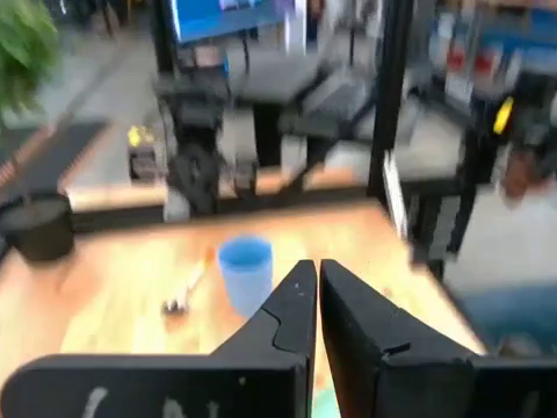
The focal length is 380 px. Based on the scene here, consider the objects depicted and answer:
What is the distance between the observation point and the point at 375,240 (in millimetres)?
686

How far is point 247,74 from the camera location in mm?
1059

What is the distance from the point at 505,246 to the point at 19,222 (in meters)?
2.047

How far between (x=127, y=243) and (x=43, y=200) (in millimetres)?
157

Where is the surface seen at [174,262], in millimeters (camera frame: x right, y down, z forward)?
(-179, 93, 648)

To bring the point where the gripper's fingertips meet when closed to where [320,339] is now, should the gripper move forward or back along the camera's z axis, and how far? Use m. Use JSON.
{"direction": "forward", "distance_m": 0.384}

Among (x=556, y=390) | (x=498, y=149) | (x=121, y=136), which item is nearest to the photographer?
(x=556, y=390)

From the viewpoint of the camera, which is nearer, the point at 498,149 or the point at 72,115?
the point at 498,149

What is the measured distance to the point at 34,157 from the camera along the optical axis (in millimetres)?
2881

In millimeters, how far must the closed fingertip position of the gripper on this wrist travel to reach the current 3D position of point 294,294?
31

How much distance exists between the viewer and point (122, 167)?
2711 mm

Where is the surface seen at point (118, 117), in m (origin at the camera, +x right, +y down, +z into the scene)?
(-1.505, -0.858, 3.548)

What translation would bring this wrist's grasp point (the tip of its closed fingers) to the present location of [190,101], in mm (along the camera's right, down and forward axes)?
(-137, -174, 431)

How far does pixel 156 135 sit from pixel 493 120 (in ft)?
1.982

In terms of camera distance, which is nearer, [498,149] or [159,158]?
[159,158]

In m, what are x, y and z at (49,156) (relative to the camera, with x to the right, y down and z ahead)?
(-1.765, -0.406, 2.890)

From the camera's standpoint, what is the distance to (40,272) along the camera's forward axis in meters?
0.635

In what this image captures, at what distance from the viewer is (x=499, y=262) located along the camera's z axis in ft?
5.899

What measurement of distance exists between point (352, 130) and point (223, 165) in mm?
318

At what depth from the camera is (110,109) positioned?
3.741 metres

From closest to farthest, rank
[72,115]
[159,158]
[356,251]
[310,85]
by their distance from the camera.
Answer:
[159,158] < [356,251] < [310,85] < [72,115]

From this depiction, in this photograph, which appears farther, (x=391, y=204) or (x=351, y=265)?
(x=391, y=204)

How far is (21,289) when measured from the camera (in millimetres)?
602

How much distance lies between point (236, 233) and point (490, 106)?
0.538 m

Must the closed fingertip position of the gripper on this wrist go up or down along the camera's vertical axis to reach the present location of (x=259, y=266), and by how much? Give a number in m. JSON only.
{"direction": "down", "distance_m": 0.056}

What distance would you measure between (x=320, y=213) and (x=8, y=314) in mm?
551

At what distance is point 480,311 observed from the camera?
0.638m
